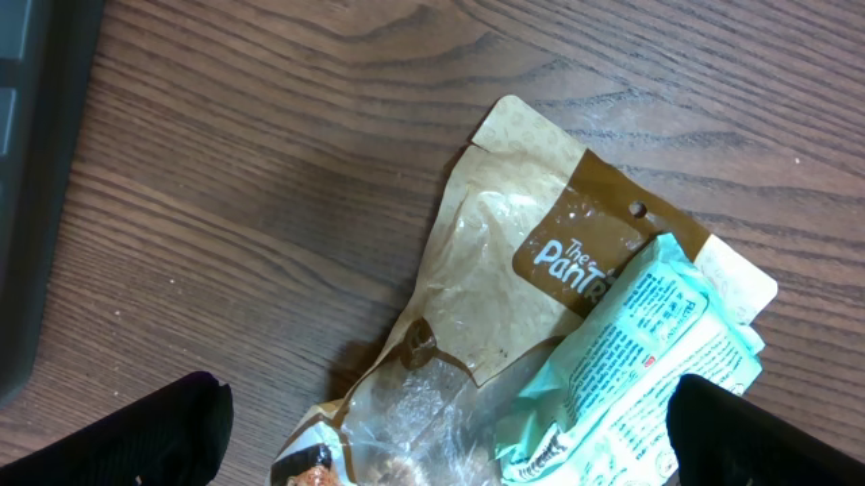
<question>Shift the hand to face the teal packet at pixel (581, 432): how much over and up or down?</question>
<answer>5.9 cm to the right, then 7.0 cm down</answer>
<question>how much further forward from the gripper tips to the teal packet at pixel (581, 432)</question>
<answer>5.1 cm</answer>
